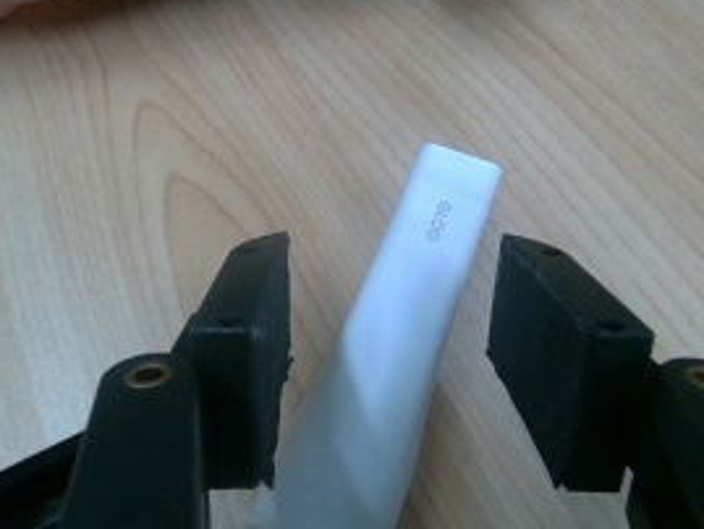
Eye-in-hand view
For my depth test, please say which of point x=558, y=234 and point x=461, y=257 is the farther object.
Point x=558, y=234.
For my depth test, please say which of the slim white stick located at x=391, y=375 and point x=702, y=401 is the farther object.
The slim white stick located at x=391, y=375.
What depth does the camera see point x=134, y=407 at?
2.5 inches.
